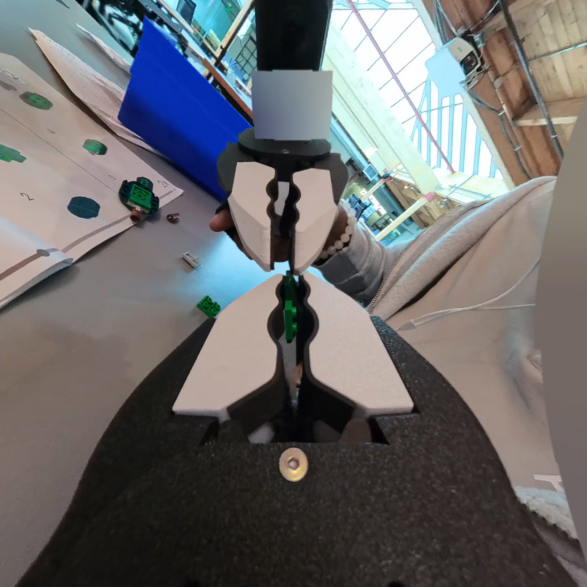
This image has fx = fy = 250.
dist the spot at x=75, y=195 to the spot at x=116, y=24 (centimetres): 396.1
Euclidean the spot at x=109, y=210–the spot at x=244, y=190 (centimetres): 12.6
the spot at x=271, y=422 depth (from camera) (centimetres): 17.6
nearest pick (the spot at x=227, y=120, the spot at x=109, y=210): spot at x=109, y=210
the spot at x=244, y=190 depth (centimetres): 14.7
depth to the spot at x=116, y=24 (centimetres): 254.2
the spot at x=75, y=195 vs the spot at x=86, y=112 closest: spot at x=75, y=195
